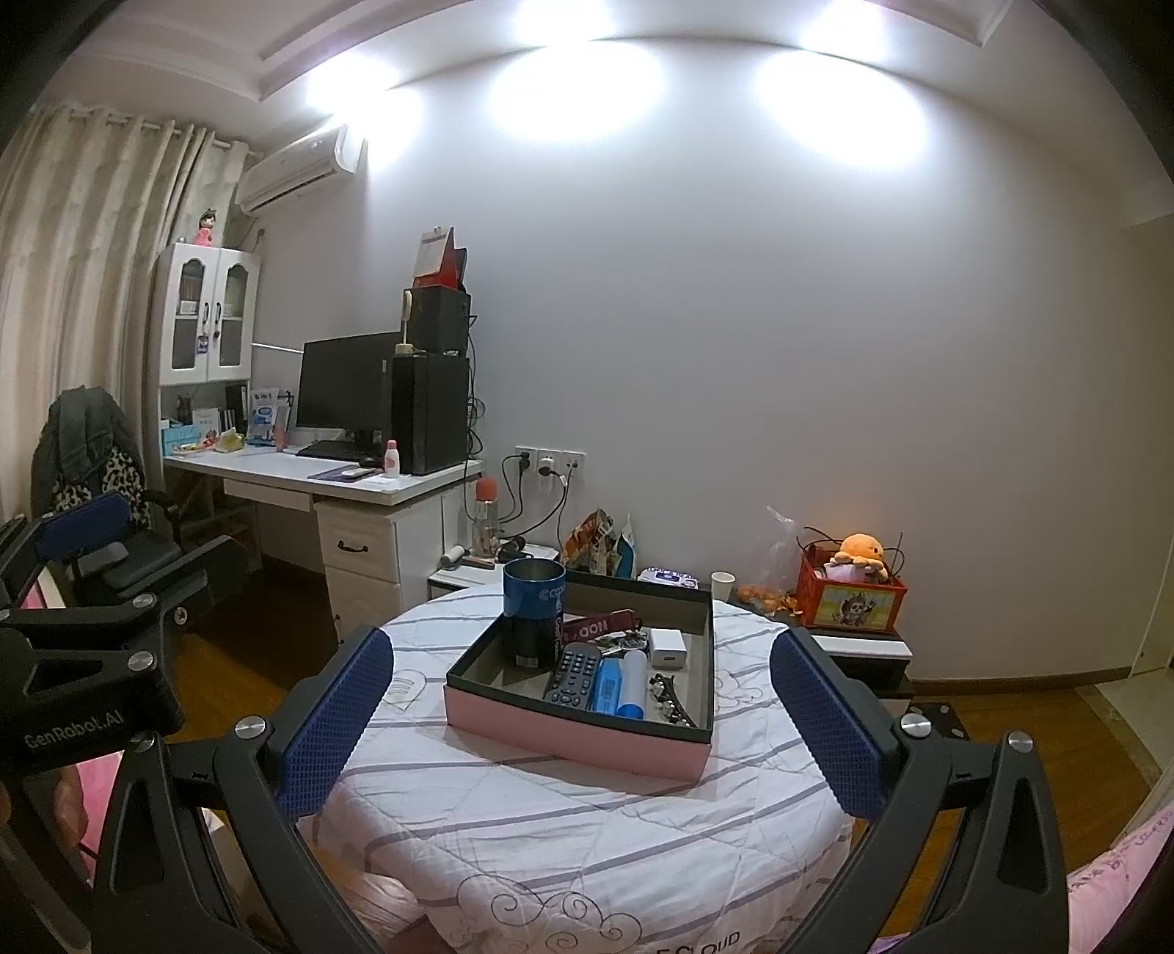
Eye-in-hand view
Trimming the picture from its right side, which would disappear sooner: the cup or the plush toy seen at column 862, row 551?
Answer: The plush toy
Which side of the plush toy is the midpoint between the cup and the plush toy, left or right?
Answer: Left
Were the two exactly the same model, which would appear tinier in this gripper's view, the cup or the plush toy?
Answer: The plush toy
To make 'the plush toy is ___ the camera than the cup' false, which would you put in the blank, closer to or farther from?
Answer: Closer to
